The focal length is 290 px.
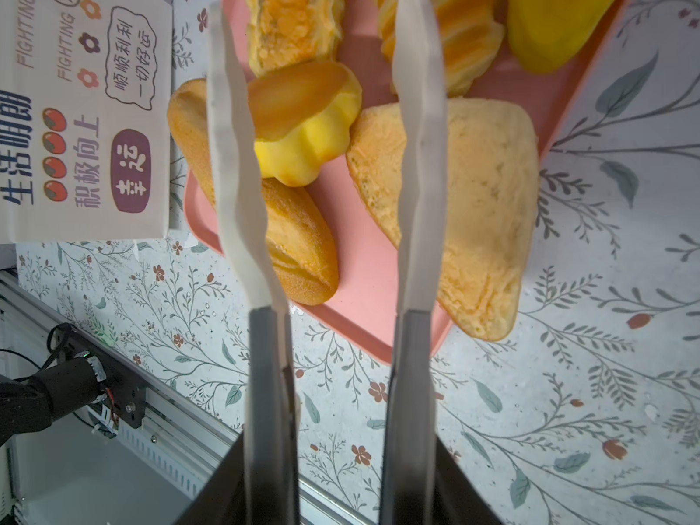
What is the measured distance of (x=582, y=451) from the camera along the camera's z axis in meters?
0.202

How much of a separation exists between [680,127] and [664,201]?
0.036 metres

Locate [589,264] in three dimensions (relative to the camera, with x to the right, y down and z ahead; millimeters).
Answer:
(145, 1, 184)

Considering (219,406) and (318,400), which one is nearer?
(318,400)

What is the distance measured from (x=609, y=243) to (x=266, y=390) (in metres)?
0.208

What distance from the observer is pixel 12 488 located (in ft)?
2.095

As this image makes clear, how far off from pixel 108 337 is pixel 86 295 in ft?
0.219

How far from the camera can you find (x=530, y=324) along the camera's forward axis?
7.92 inches

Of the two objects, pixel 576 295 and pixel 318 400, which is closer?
pixel 576 295

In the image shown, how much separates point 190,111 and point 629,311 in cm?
31.5

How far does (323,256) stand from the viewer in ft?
0.703

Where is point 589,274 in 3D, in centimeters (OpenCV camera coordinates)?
(14.5, 0.7, 18.5)

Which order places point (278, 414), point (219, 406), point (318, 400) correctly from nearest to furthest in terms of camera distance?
point (278, 414)
point (318, 400)
point (219, 406)

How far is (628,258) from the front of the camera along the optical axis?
0.580 ft

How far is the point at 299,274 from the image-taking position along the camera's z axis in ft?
0.690

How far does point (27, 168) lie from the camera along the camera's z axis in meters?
0.203

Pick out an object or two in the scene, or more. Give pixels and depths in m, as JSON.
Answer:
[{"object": "pink tray", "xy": [371, 292], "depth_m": 0.237}]

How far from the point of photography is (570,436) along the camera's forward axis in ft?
0.666
